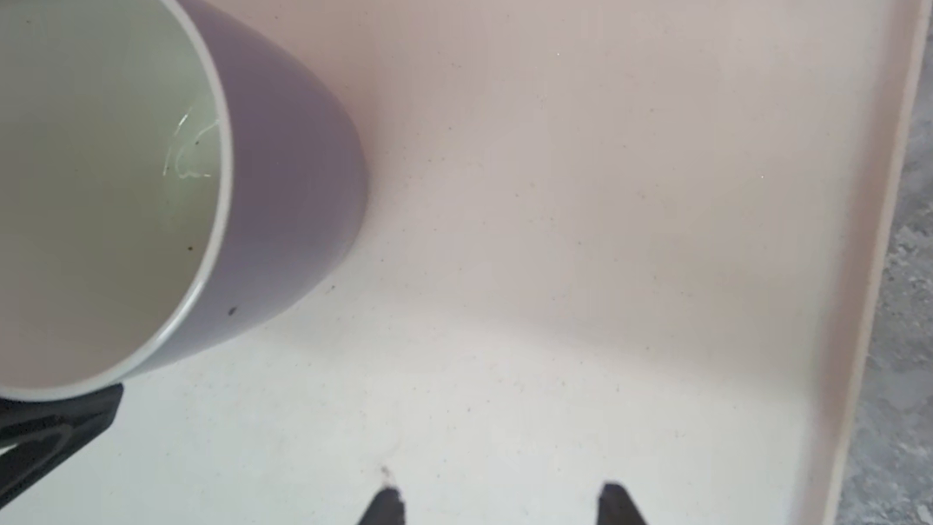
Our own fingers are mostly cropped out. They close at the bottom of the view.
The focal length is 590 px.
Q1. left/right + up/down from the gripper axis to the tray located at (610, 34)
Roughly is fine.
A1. 4 centimeters right, 4 centimeters up

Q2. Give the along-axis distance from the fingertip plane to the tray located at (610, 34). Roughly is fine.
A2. ~13 centimeters

